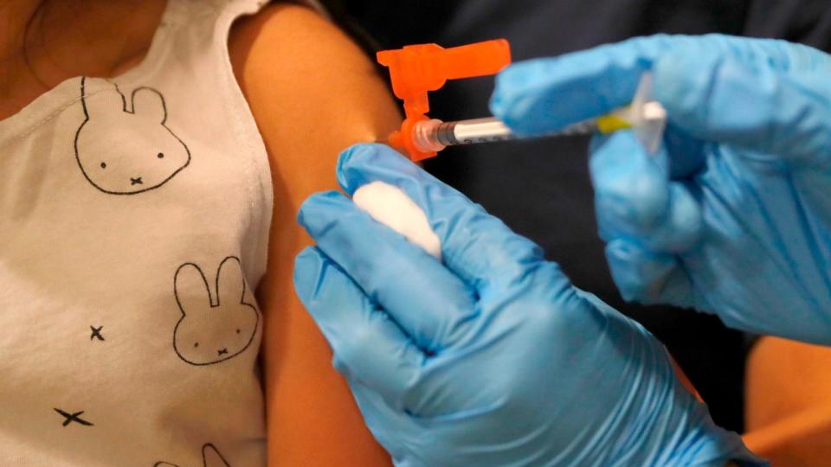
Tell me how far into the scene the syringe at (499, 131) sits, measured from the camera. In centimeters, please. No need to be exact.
32 cm or so.

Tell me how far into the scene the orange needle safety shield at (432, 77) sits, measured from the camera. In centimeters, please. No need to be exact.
35 cm or so.

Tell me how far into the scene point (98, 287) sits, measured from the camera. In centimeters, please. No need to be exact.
36 cm or so.

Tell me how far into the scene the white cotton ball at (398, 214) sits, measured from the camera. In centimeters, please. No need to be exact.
35 cm or so.

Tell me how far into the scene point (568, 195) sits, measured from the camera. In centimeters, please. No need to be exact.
45 cm or so.

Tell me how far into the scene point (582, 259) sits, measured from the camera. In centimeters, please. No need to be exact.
45 cm or so.

